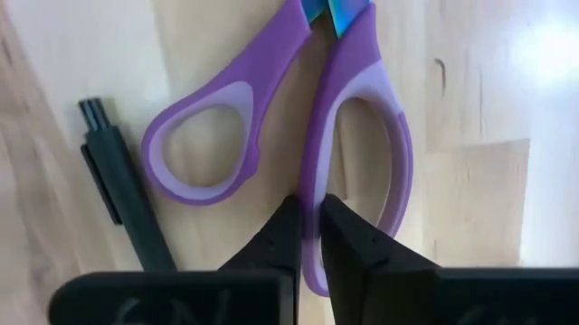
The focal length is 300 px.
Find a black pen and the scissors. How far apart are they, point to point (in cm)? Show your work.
Black pen: at (105, 152), depth ≈ 7.9 cm
Scissors: at (242, 88), depth ≈ 8.6 cm
Gap in the image plane ≈ 4.1 cm
Depth gap = 8.6 - 7.9 = 0.7 cm
Distance = √(gap in the image plane² + depth gap²) = √(4.1² + 0.7²) = 4.2 cm
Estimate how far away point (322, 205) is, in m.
0.097
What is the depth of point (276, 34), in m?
0.083
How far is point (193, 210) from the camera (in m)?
0.099
